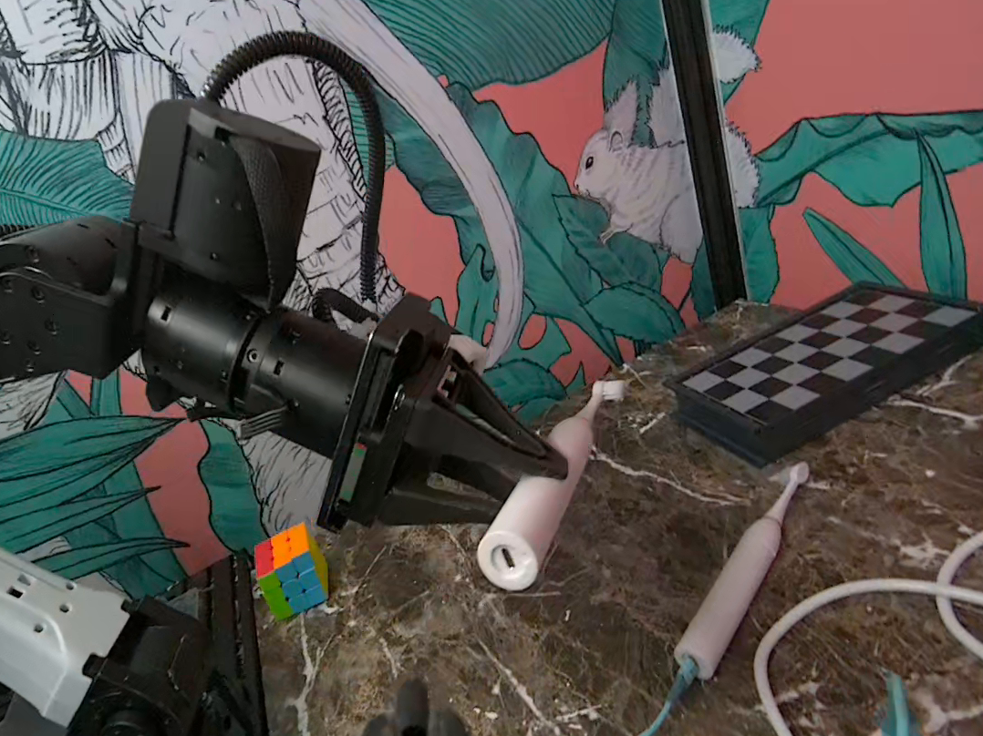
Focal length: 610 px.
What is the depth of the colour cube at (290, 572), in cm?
56.6
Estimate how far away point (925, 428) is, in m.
0.500
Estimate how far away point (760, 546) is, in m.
0.439
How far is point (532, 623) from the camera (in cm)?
48.3
